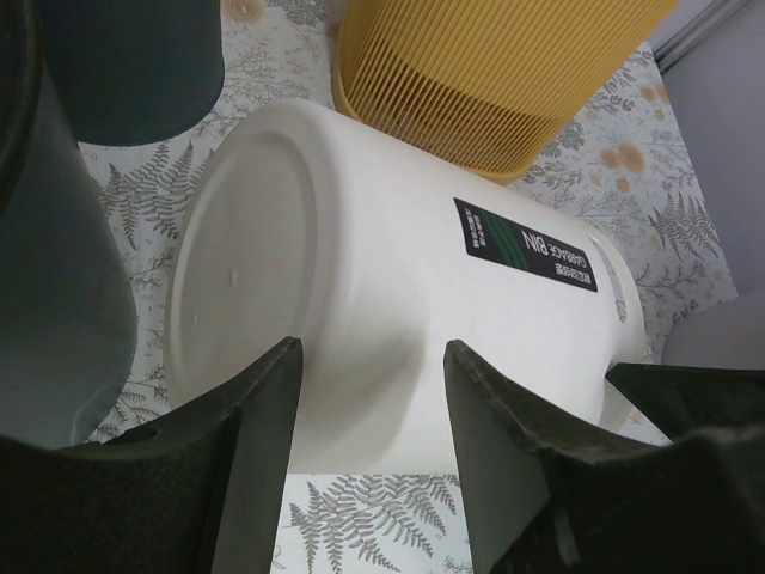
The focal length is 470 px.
In the direction the gripper is pointing, how far off is the white container near [325, 238]? ~1.2 in
In the direction the gripper is pointing, how far off is the wide black container near [136, 65]? ~9.8 in
In the direction the gripper is pointing, how far off is the yellow ribbed plastic bin near [476, 83]? ~11.7 in
